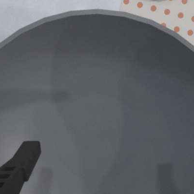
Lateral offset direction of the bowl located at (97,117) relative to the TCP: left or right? Left!
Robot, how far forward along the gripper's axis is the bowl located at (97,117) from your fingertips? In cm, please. Something like 6.5 centimetres.
